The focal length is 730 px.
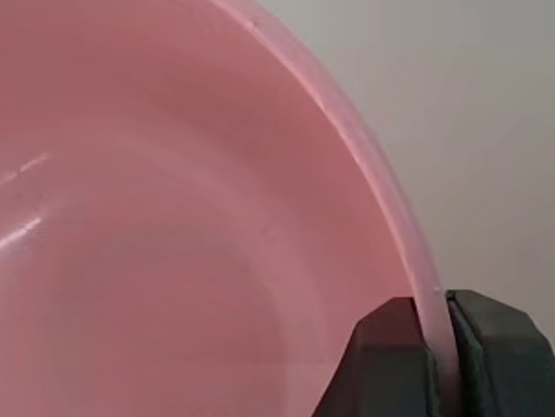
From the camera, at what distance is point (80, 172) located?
0.14m

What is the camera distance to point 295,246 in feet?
0.40

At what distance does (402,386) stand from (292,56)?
0.04 meters

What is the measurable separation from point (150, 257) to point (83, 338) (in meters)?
0.02

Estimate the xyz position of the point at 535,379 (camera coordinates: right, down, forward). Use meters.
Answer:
(0.025, 0.016, 0.066)

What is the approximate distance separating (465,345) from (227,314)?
63 millimetres

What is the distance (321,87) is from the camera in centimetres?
8.2

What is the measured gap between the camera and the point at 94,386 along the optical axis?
145 millimetres

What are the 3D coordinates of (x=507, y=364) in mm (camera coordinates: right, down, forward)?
(23, 15, 68)

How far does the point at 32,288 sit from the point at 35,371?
0.02 meters

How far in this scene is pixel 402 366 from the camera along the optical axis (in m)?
0.07

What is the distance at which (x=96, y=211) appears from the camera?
0.14 m

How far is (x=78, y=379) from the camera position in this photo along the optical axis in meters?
0.15

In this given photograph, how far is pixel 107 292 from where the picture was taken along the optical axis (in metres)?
0.14

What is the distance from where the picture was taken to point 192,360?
13.4cm

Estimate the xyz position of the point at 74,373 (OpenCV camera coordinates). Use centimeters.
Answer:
(-4.0, 3.3, 14.7)
